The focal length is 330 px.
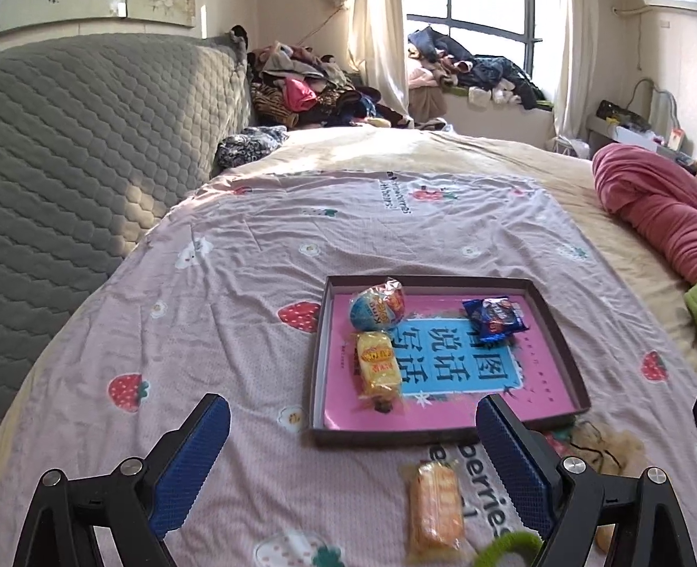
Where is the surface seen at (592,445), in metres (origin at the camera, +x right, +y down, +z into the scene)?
(0.236, 0.151, 0.218)

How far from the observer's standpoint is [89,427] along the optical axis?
0.26m

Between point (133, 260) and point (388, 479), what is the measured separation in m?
0.58

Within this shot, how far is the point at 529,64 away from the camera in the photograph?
2466mm

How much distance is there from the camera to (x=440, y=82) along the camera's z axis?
2219mm

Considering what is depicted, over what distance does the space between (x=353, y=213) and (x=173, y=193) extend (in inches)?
22.29

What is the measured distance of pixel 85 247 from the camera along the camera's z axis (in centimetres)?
50.0

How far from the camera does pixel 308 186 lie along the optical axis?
2.534 feet

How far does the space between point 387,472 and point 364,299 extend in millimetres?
197

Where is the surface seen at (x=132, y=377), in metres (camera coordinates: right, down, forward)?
(-0.271, 0.112, 0.330)

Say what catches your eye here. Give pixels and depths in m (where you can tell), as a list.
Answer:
- strawberry-print pink sheet (256, 272): 0.505 m
- shallow box lid tray (322, 336): 0.378 m
- round foil snack (377, 304): 0.376 m
- orange cracker packet (435, 512): 0.205 m
- blue packet (494, 318): 0.380 m
- grey quilted headboard (45, 167)

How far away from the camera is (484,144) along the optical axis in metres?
1.30

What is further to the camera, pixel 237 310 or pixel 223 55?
pixel 223 55

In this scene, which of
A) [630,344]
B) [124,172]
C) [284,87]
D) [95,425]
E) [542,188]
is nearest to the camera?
[95,425]

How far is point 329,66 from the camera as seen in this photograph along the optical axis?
171.8 centimetres

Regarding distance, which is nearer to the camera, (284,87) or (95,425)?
(95,425)

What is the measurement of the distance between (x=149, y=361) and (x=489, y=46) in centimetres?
368.4

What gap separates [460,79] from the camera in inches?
88.61
